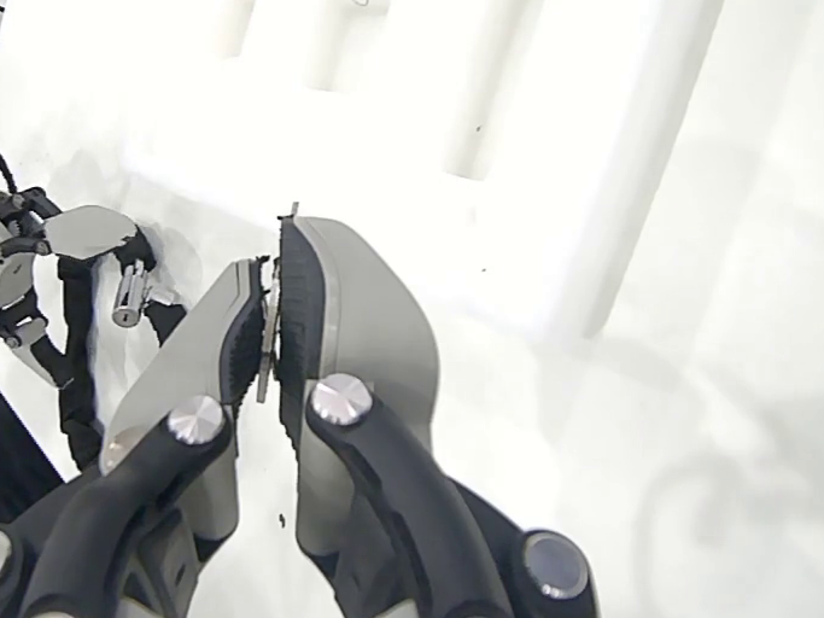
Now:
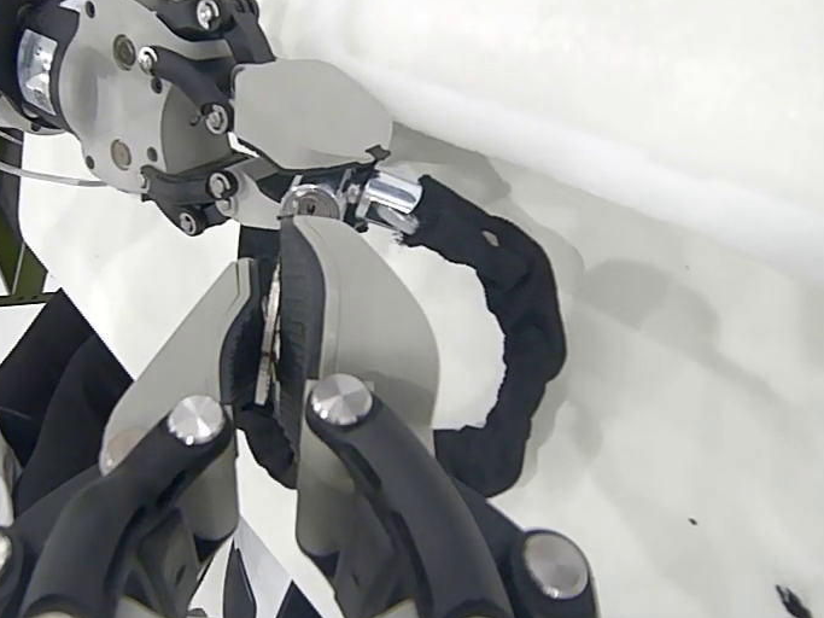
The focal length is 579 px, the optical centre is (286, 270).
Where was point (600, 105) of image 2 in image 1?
[256, 178]
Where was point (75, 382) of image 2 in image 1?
out of view
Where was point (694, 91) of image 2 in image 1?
[290, 168]
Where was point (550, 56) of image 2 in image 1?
[238, 154]
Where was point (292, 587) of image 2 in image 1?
out of view
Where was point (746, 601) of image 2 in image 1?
hidden
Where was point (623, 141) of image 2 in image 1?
[263, 195]
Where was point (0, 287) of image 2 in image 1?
out of view
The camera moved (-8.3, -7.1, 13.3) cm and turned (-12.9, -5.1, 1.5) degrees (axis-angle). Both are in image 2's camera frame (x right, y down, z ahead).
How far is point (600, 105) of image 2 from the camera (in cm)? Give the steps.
Match in image 1: (256, 178)
Lens distortion: too large to triangulate
Estimated depth ≈ 16.3 cm
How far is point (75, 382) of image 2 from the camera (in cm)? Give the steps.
Match in image 1: out of view, so can't triangulate
Estimated depth ≈ 63.8 cm
